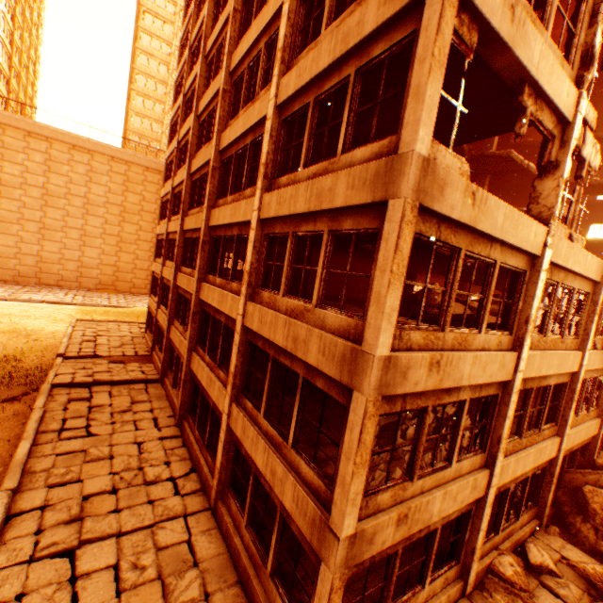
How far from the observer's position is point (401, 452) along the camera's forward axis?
773 centimetres

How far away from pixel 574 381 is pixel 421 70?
1119cm

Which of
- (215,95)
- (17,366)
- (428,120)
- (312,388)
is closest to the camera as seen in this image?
(428,120)

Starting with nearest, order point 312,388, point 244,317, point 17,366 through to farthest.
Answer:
point 244,317
point 312,388
point 17,366

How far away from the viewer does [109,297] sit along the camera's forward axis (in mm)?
37375

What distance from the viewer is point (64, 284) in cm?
3812

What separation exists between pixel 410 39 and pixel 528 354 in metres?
7.38

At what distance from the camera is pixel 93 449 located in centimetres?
1076

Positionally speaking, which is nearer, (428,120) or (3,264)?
(428,120)

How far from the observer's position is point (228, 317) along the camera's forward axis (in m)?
10.1

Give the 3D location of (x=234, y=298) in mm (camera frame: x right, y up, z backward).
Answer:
(-2112, 103, -9453)

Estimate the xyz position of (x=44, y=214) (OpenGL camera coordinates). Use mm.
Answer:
(-30683, 10415, -36031)

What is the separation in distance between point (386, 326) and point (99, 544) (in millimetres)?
9001

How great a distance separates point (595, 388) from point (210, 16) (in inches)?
997

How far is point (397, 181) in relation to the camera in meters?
4.46

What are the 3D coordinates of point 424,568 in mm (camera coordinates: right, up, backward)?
(2818, -6122, -6910)

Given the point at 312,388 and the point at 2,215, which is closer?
the point at 312,388

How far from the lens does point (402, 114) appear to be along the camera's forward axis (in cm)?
465

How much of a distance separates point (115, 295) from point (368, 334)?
43.0 meters

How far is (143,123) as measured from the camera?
156 feet

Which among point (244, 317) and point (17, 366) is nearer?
point (244, 317)

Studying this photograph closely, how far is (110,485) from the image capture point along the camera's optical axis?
30.7 feet

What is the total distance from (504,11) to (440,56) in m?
1.88
